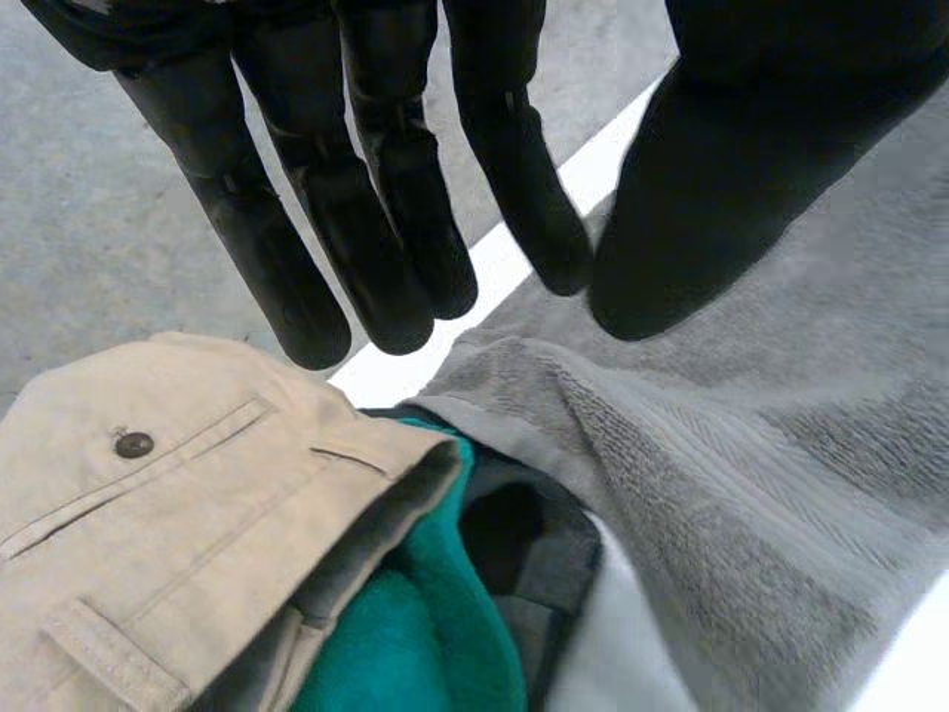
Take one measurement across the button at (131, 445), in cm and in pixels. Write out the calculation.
Actual span ≈ 1.7 cm
Endpoints: (114, 445), (153, 445)
Apparent span = 153 − 114 = 39 px
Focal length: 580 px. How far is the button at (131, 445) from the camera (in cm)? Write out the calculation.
Distance from the camera = focal length × actual span / apparent span = 580 × 1.7 / 39 = 25.3 cm
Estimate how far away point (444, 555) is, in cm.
25.5
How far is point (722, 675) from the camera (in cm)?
20.7
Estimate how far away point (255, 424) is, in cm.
29.9
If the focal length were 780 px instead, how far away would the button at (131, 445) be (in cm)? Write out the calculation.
Distance from the camera = focal length × actual span / apparent span = 780 × 1.7 / 39 = 34.0 cm
